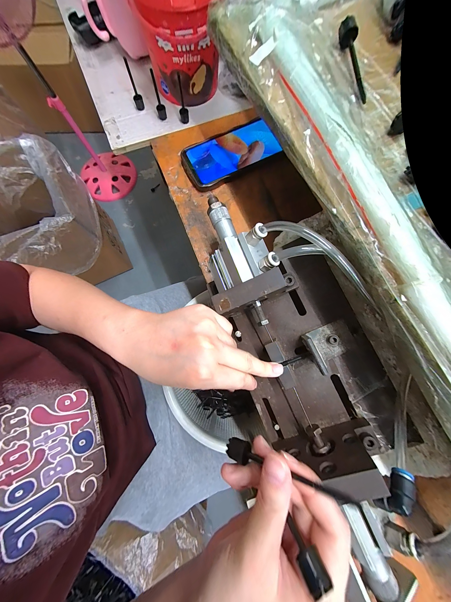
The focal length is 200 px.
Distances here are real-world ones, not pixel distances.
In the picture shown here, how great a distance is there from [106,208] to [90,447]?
1.185 metres

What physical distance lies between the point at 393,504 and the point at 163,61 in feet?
1.881

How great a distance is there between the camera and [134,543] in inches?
17.82

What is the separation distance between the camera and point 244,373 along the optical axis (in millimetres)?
179

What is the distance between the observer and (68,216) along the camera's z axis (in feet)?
1.938

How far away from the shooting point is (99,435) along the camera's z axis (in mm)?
230

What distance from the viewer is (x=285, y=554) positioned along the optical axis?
12.4 centimetres

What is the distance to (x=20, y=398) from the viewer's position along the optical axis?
188mm

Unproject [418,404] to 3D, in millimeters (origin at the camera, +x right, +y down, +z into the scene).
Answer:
(209, 112, 217)

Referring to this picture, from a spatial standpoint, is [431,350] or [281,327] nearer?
[431,350]

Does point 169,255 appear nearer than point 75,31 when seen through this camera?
No

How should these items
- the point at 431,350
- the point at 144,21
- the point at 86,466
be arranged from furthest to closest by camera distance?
the point at 144,21, the point at 86,466, the point at 431,350

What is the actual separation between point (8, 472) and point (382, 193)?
0.374 meters

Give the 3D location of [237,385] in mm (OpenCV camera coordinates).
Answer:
(10, 72, 171)

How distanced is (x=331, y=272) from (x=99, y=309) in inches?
10.38

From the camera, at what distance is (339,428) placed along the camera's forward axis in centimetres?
21.4

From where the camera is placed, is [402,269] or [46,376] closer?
[402,269]

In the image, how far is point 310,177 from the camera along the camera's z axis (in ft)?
0.576

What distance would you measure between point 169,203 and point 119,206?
268mm

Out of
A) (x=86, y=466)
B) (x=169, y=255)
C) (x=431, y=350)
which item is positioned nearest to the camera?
(x=431, y=350)

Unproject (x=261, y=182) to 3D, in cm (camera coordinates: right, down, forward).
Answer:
(5.8, -19.1, 32.2)

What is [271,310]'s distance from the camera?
0.813ft

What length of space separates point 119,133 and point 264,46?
0.270 metres
